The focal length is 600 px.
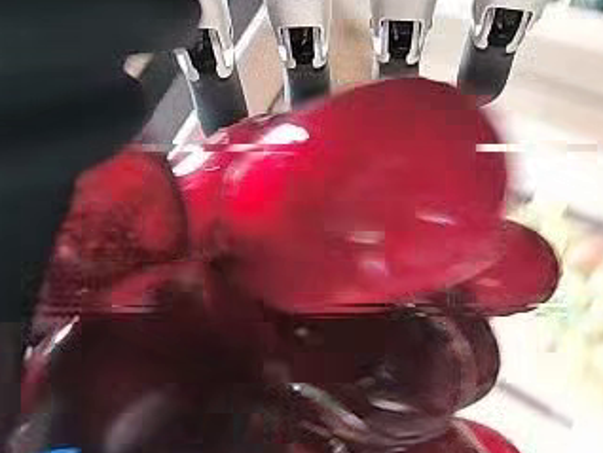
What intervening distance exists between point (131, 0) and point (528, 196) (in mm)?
472

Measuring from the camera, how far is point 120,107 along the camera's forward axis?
0.064m

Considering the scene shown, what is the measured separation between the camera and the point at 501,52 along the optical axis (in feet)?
0.508

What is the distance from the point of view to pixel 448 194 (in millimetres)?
84

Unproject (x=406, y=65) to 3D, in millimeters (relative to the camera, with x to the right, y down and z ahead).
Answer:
(30, -45, 170)

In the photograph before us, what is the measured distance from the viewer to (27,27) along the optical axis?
53mm

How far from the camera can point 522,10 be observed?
13.5cm

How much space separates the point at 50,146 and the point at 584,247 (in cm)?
45.8

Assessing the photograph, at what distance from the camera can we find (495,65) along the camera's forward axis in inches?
6.36

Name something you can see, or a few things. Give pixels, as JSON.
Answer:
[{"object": "grapes", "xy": [346, 192]}]

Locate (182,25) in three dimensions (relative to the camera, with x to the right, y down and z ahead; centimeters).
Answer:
(-1.2, -2.1, 6.5)

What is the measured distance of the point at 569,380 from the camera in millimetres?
413

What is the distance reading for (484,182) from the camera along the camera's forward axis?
8.4 centimetres

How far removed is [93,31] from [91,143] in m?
0.011
